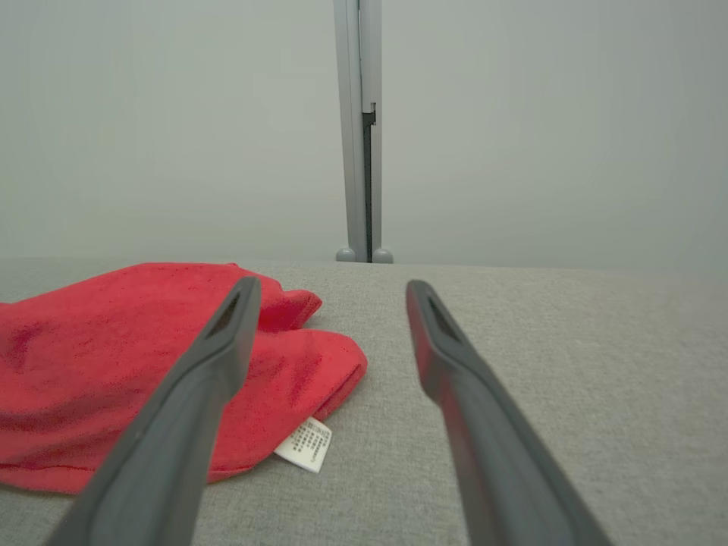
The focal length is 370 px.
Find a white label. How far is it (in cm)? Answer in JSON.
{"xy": [304, 446], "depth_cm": 20.6}
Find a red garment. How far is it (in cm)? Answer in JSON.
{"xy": [31, 427], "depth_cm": 19.3}
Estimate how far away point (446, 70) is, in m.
0.541
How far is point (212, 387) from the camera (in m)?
0.075
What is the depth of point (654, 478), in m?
0.179
